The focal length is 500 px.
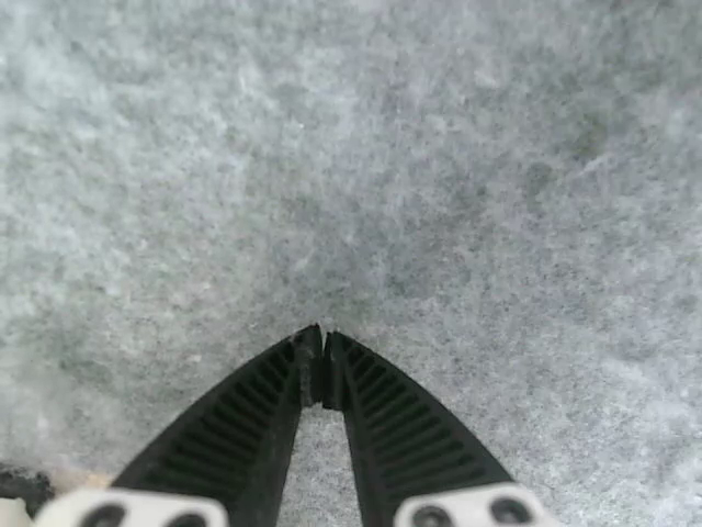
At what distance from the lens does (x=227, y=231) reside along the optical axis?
116 millimetres

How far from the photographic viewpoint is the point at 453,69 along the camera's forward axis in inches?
4.23

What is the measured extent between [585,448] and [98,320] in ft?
0.451

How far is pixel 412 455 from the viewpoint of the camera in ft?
0.288

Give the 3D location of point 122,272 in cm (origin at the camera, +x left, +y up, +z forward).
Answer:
(5.3, -0.3, 11.8)

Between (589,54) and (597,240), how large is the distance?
0.143ft

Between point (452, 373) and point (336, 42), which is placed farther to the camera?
point (452, 373)

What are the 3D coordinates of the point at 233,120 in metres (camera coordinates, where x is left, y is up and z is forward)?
(0.024, 0.030, 0.108)

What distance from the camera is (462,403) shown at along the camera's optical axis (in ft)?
0.449

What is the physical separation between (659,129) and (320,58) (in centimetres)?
7.9

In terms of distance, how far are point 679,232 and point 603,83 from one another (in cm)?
4.3

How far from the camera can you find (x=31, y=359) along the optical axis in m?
0.124

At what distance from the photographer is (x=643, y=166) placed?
117mm

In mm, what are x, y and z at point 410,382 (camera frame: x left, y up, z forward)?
(-13, -26, 104)

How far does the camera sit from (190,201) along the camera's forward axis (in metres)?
0.113

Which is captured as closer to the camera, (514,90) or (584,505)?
(514,90)

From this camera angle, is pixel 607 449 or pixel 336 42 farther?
pixel 607 449

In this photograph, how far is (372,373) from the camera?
108 mm

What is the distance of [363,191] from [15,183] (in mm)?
77

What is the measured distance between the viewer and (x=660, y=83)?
0.365ft

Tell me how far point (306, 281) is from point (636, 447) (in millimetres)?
109
